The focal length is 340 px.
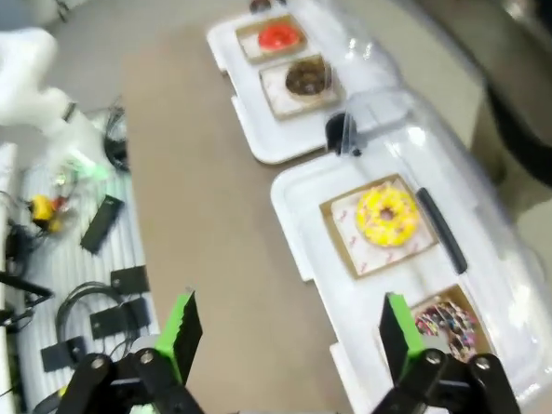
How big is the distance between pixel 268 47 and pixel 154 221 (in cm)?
44.0

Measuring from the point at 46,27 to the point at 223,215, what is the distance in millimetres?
3786

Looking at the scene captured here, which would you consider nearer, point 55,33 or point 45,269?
point 45,269

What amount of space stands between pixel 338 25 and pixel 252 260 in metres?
0.392

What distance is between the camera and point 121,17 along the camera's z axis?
246.6cm

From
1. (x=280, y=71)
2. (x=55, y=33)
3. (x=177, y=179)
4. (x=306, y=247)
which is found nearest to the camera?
(x=306, y=247)

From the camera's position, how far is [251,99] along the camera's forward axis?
25.76 inches

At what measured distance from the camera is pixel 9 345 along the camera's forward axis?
24.78 inches

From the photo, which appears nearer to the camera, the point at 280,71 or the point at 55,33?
the point at 280,71

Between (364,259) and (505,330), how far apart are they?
10.06 inches

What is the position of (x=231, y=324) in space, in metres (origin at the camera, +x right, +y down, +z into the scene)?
(-0.067, 0.176, 0.483)

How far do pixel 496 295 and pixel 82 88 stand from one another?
2.621 meters

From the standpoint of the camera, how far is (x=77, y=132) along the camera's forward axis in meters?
0.748

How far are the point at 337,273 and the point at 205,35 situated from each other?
2.246 feet

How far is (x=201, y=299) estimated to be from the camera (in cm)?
50.7

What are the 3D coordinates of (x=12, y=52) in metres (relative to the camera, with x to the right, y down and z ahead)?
(-0.561, -0.332, 0.505)

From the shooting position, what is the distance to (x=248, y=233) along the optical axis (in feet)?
1.779

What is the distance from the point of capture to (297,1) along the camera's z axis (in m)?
0.491

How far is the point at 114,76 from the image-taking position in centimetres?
206.8

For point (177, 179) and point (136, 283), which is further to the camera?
point (136, 283)

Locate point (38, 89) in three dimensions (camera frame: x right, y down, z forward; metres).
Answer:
(-0.519, -0.258, 0.578)

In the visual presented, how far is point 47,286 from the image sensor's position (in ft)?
2.357

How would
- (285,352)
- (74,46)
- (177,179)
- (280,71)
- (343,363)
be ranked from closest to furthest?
(343,363) → (285,352) → (177,179) → (280,71) → (74,46)
